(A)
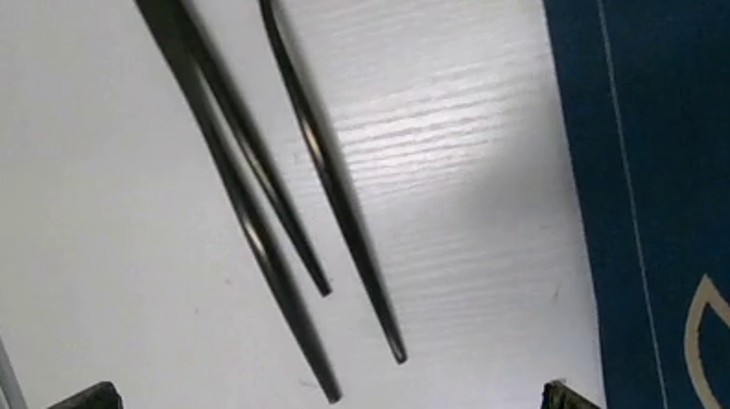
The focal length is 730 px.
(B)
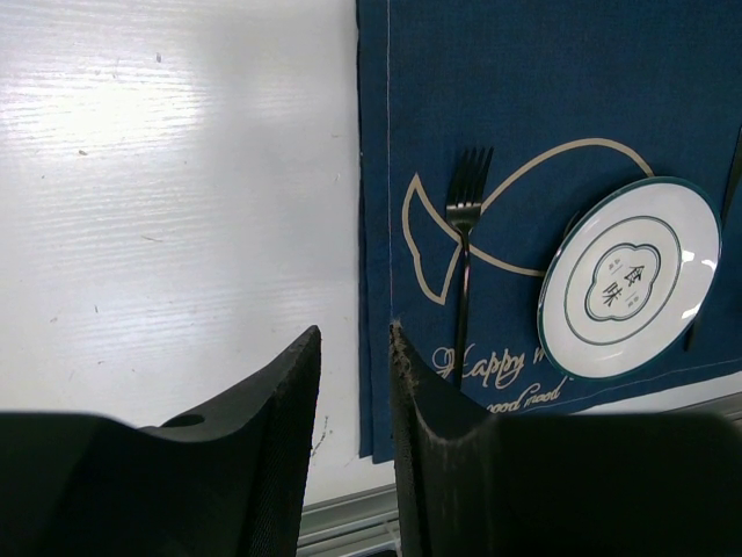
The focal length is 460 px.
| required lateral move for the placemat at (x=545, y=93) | right |
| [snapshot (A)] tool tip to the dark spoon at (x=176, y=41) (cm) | 19.9 |
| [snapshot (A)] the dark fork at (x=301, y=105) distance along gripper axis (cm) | 15.5 |
